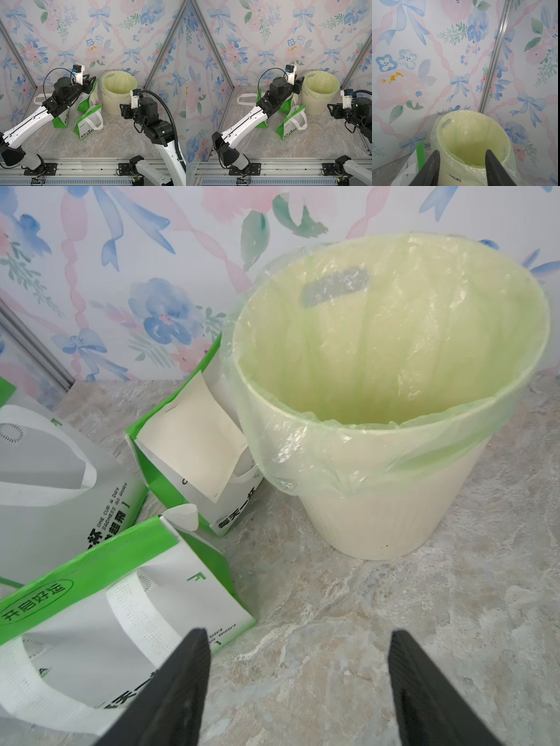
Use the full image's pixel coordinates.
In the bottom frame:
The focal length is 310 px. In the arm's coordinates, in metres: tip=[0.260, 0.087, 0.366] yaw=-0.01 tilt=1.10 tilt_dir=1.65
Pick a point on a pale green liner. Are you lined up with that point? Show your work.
Pale green liner: at (362, 448)
Going straight down, the gripper lands at: (353, 695)
Offset right in the image ≈ 0.026 m
Offset up in the image ≈ 0.109 m
Image right, in the arm's axes = (cos(yaw), sin(yaw)) = (cos(-0.01), sin(-0.01)) = (1.000, -0.010)
Image up, in the arm's axes = (-sin(yaw), cos(yaw)) = (0.010, 1.000)
Move = offset right × image right + offset up × image up = 0.026 × (1.000, -0.010) + 0.109 × (0.010, 1.000) = (0.027, 0.109) m
New position = tip + move = (0.260, 0.087) + (0.027, 0.109) = (0.287, 0.196) m
Length of the move = √(0.027² + 0.109²) = 0.112 m
Lined up (within 0.02 m)? 0.112 ≥ 0.02, so no
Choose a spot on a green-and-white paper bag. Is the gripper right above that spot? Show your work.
Green-and-white paper bag: at (228, 512)
Going straight down, the gripper lands at: (353, 695)
Offset right in the image ≈ -0.168 m
Offset up in the image ≈ 0.209 m
Image right, in the arm's axes = (cos(yaw), sin(yaw)) = (cos(-0.01), sin(-0.01)) = (1.000, -0.010)
Image up, in the arm's axes = (-sin(yaw), cos(yaw)) = (0.010, 1.000)
Move = offset right × image right + offset up × image up = -0.168 × (1.000, -0.010) + 0.209 × (0.010, 1.000) = (-0.166, 0.211) m
New position = tip + move = (0.260, 0.087) + (-0.166, 0.211) = (0.094, 0.298) m
Length of the move = √((-0.166)² + 0.211²) = 0.268 m
Lined up (within 0.02 m)? 0.268 ≥ 0.02, so no
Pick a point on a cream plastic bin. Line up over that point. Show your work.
Cream plastic bin: at (386, 516)
Going straight down, the gripper lands at: (353, 695)
Offset right in the image ≈ 0.051 m
Offset up in the image ≈ 0.138 m
Image right, in the arm's axes = (cos(yaw), sin(yaw)) = (cos(-0.01), sin(-0.01)) = (1.000, -0.010)
Image up, in the arm's axes = (-sin(yaw), cos(yaw)) = (0.010, 1.000)
Move = offset right × image right + offset up × image up = 0.051 × (1.000, -0.010) + 0.138 × (0.010, 1.000) = (0.052, 0.137) m
New position = tip + move = (0.260, 0.087) + (0.052, 0.137) = (0.312, 0.224) m
Length of the move = √(0.052² + 0.137²) = 0.147 m
Already lined up (within 0.02 m)? 0.147 ≥ 0.02, so no
